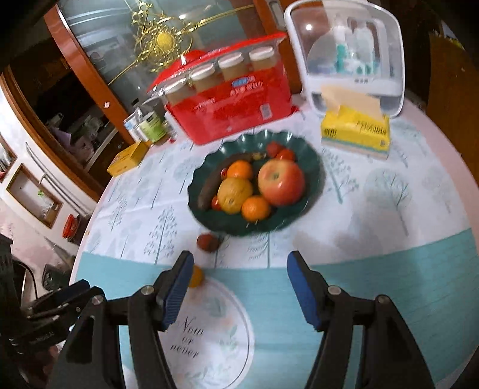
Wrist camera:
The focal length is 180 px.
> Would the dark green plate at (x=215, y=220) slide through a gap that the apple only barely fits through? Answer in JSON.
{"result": "no"}
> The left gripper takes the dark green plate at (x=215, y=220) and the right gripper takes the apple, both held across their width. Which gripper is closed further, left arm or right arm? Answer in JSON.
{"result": "right arm"}
